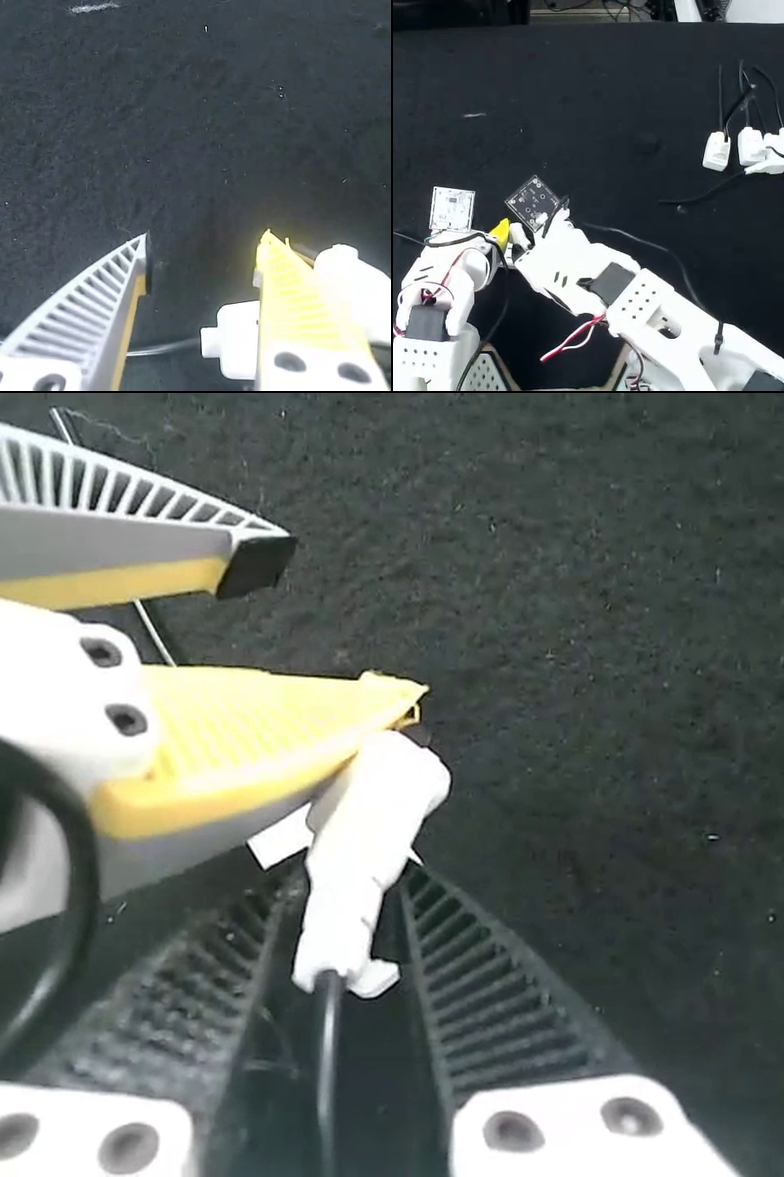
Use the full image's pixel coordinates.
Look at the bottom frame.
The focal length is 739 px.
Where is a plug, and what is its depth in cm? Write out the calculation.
Position in the image: (370, 822)
Opposite edges: (329, 968), (400, 734)
Size in pixels = sqrt((400 - 329)^2 + (968 - 734)^2) = 245 px
Real size: about 3.8 cm
Depth = focal length * real size / size in pixels = 739 * 3.8 / 245 = 11.5 cm
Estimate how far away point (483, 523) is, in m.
0.211
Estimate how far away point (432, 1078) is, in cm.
8.4
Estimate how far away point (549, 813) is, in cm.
18.7
